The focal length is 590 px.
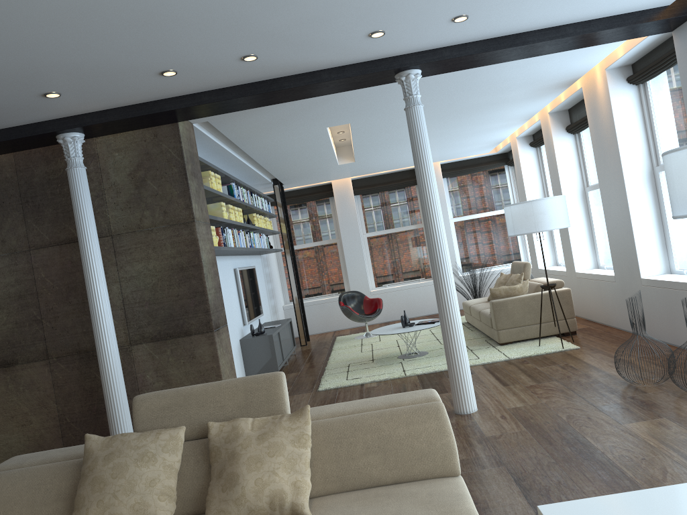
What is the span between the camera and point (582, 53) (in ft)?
18.7

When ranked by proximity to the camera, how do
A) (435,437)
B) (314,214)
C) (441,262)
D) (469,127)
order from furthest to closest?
(314,214)
(469,127)
(441,262)
(435,437)

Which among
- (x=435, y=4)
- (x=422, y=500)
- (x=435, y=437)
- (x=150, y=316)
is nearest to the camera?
(x=422, y=500)

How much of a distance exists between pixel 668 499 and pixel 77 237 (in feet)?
16.0

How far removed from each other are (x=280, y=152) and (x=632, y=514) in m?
6.43

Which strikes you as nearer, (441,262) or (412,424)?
(412,424)

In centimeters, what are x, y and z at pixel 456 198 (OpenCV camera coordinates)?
(234, -122, 1234)

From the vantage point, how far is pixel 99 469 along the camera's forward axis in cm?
275

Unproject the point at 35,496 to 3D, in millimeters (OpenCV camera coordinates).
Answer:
(-1486, 1153, 2868)

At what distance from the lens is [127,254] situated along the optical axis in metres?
5.36

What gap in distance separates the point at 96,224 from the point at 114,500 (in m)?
3.27

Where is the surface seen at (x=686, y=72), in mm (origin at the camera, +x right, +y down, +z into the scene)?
(2893, -1558, 5016)

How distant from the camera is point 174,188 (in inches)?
210

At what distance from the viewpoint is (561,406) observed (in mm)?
4720

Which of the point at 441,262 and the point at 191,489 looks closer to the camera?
the point at 191,489

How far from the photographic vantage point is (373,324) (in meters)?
12.0

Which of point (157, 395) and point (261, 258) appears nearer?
point (157, 395)

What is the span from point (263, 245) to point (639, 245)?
5017mm

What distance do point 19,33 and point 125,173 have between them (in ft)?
6.91

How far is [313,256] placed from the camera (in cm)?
1243

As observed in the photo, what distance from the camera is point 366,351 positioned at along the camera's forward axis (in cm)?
878

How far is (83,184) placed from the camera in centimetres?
510

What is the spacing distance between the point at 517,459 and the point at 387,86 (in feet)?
11.6
